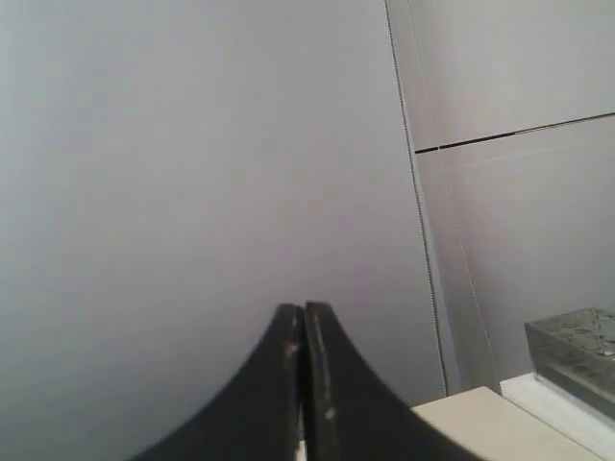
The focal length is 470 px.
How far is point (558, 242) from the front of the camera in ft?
3.043

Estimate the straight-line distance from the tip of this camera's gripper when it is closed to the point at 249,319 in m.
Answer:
0.809

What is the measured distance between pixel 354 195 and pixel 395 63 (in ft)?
0.913

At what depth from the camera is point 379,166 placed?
95.0cm

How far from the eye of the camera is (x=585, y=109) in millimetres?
889

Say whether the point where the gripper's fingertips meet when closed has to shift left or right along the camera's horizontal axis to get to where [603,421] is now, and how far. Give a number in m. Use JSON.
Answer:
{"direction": "right", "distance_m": 0.378}

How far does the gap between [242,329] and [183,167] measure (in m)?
0.324

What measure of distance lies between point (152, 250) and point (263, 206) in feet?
0.708

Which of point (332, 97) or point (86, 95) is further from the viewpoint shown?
point (332, 97)

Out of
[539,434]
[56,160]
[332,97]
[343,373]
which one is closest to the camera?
[343,373]

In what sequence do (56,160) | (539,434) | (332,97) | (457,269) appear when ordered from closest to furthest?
(539,434) → (56,160) → (332,97) → (457,269)

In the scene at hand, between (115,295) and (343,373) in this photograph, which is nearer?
(343,373)

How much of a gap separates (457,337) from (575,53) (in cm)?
60.2

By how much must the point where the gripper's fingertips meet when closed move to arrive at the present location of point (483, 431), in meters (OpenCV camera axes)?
(0.231, 0.256, 0.499)

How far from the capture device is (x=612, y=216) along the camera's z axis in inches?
35.34

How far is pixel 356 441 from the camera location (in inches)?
2.47

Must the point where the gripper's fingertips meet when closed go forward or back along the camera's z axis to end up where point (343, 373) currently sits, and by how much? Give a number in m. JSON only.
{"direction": "back", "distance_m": 0.037}

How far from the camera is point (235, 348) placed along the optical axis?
89.9 cm

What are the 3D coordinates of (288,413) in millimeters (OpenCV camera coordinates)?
(-3, 31, 72)

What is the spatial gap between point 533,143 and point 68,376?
0.963 metres

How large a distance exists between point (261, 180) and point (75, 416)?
53.4 cm

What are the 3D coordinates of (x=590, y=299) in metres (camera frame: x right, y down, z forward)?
(0.543, 0.170, 0.914)

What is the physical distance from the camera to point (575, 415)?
63.6 cm

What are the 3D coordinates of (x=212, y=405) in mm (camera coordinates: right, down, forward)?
(-14, 29, 72)

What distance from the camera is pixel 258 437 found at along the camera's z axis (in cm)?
6.3

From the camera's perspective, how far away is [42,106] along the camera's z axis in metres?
0.804

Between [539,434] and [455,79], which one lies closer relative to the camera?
[539,434]
